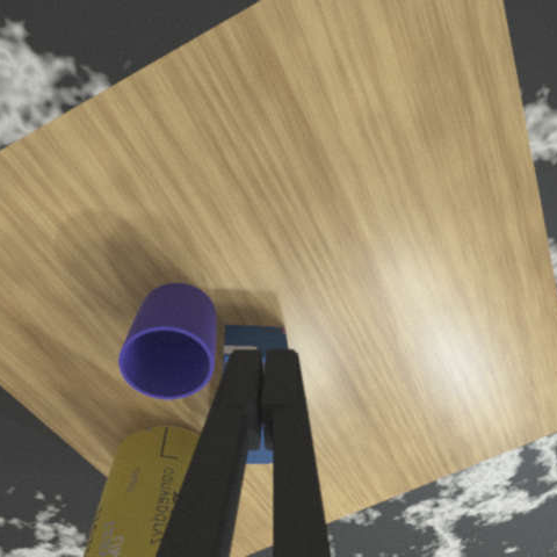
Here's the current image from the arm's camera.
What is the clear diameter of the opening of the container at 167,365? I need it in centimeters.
4.1

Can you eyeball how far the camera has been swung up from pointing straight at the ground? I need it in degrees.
28

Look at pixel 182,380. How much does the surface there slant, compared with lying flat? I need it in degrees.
90

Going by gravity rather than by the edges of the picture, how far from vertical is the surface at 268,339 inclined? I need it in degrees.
0

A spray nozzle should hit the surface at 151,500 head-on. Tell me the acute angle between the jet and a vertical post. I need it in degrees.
90

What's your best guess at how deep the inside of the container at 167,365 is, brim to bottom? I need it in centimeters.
4.2

